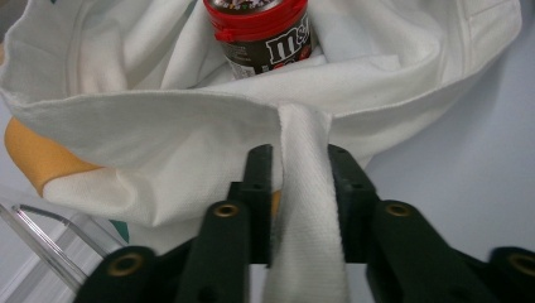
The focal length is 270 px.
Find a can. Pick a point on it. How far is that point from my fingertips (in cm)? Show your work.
Where the fingertips would meet: at (291, 169), depth ≈ 11.4 cm
Can: at (261, 32), depth ≈ 15.9 cm
Forward = object depth - fingertip depth = 15.9 - 11.4 = 4.5 cm
Right of the fingertips ≈ -1.3 cm
Down from the fingertips ≈ -7.7 cm
Total distance = √(forward² + right² + down²) = √(4.5² + (-1.3)² + (-7.7)²) = 9.0 cm
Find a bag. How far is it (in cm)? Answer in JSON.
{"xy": [158, 126], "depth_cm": 9.9}
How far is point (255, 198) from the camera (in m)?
0.077
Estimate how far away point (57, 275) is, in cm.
18.1
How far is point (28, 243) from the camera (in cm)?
19.7
